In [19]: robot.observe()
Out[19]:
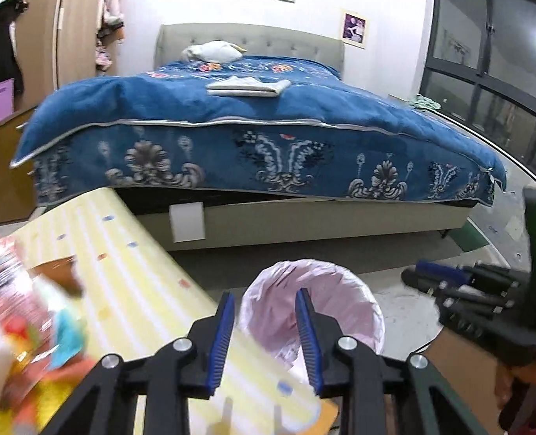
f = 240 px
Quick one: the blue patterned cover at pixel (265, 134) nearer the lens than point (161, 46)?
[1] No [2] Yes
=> 2
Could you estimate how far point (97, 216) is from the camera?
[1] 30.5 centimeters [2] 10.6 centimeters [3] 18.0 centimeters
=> 1
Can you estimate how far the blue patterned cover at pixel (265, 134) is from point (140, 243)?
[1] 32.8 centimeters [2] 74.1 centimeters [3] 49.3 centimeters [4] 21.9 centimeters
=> 1
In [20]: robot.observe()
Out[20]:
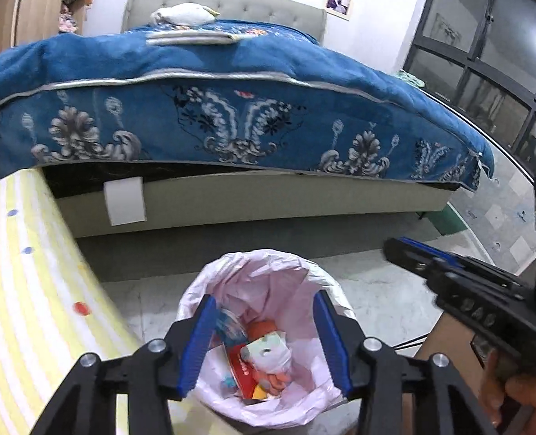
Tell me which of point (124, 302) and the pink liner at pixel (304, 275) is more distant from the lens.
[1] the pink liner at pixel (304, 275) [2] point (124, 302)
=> 2
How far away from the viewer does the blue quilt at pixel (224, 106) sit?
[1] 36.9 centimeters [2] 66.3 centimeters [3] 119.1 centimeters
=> 1
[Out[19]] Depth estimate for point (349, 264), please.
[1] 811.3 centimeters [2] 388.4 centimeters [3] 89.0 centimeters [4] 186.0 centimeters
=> 3
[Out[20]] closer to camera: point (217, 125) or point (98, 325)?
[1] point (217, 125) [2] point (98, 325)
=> 2
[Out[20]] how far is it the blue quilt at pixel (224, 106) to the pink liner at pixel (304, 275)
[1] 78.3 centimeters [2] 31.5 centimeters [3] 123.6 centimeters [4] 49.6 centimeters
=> 2
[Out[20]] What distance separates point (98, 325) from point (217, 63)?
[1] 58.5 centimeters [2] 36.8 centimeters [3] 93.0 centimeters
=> 2
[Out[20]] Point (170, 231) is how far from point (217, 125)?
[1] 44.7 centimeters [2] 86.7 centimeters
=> 1
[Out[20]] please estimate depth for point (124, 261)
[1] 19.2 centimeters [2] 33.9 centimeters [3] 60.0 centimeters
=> 3
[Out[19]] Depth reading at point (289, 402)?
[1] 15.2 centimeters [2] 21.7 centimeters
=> 1
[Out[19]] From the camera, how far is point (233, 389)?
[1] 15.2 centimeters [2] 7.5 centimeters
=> 1
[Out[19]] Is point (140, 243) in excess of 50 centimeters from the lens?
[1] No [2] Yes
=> 1
